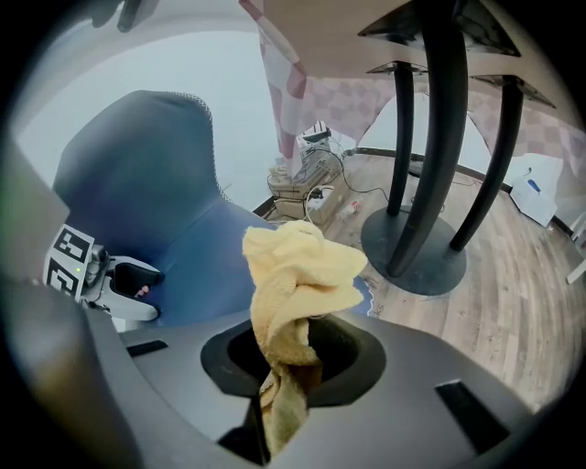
Camera distance of the spot at pixel (263, 133) (millimeters)? 841
Can you tell how far the spot at pixel (173, 226) is from the camera (millimeters)? 271
Need depth of the spot at pixel (394, 285) from the camera. [millimeters] 479
Could you tell me how far apart the spot at pixel (177, 256) and the spot at pixel (173, 287) really are (millimeters)? 80
